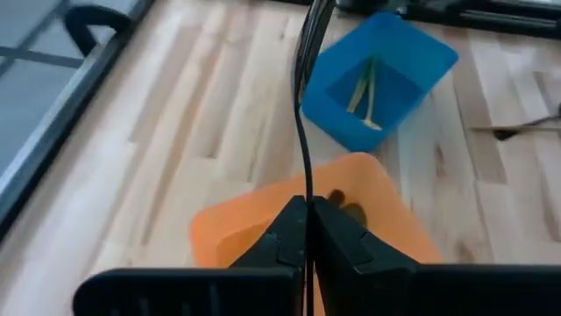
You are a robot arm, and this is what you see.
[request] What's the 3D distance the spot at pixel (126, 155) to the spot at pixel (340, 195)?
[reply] 25.8 cm
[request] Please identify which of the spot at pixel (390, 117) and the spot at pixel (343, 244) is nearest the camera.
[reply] The spot at pixel (343, 244)
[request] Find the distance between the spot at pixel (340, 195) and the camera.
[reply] 30.8 cm
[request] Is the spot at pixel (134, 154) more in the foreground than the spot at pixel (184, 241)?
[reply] Nope
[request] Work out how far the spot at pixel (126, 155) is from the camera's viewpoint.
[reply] 34.3 cm
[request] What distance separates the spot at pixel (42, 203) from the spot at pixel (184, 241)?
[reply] 16.6 cm
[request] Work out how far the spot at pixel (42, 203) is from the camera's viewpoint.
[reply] 30.9 cm
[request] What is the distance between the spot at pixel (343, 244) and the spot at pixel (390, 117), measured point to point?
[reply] 35.3 cm
